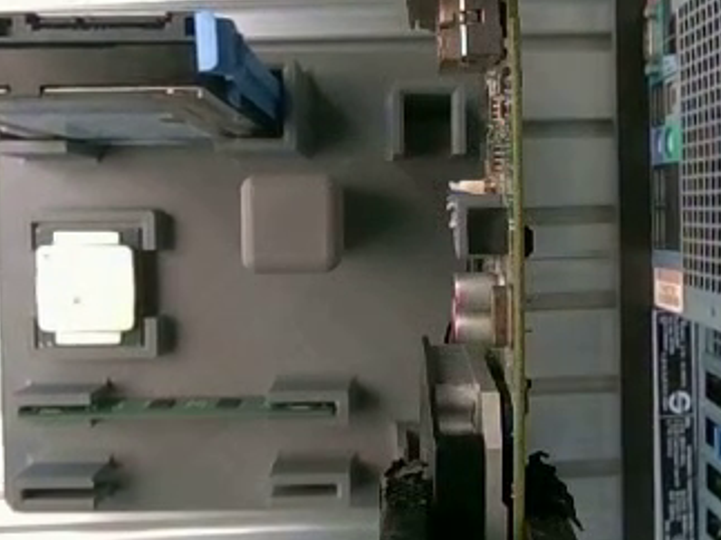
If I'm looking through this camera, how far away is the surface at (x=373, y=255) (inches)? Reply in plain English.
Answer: About 16 inches.
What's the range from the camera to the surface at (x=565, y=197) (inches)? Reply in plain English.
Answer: Roughly 16 inches from the viewpoint.
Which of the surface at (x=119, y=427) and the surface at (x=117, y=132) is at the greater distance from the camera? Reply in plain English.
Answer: The surface at (x=119, y=427).
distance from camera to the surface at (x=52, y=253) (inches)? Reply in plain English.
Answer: That's 15 inches.
